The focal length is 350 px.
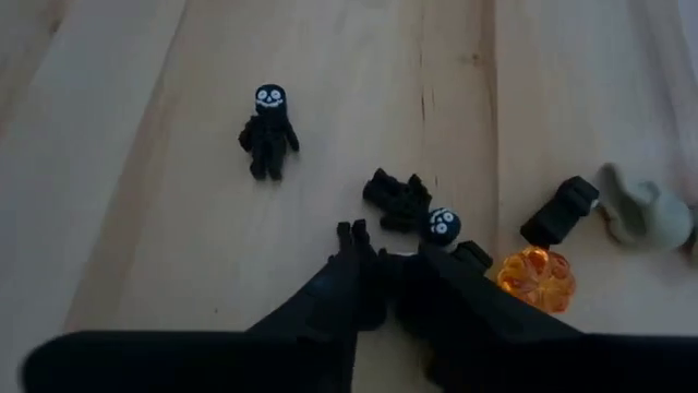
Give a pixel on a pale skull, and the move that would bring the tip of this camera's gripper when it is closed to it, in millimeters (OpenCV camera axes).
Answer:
(649,215), offset (91, -13, 10)

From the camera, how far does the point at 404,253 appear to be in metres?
0.123

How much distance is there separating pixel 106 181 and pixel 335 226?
0.083 m

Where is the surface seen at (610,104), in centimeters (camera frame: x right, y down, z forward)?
(11.3, -4.1, 15.3)

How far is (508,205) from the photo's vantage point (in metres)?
0.134

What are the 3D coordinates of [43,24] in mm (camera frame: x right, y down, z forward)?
(-124, -71, 144)

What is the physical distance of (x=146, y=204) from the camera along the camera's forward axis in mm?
124

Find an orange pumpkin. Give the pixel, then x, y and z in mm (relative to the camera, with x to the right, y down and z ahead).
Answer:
(537, 273), at (60, 24, 113)

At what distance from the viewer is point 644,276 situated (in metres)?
0.129

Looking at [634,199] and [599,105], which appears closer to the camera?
[634,199]

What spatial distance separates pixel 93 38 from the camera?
0.470ft

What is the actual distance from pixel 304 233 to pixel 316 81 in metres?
0.063

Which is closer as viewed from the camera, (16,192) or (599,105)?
(16,192)

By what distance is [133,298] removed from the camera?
0.372ft

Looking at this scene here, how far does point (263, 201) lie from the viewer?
127mm

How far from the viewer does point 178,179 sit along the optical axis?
0.127 metres

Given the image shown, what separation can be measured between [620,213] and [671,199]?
16mm

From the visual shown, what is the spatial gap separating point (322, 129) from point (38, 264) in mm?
105
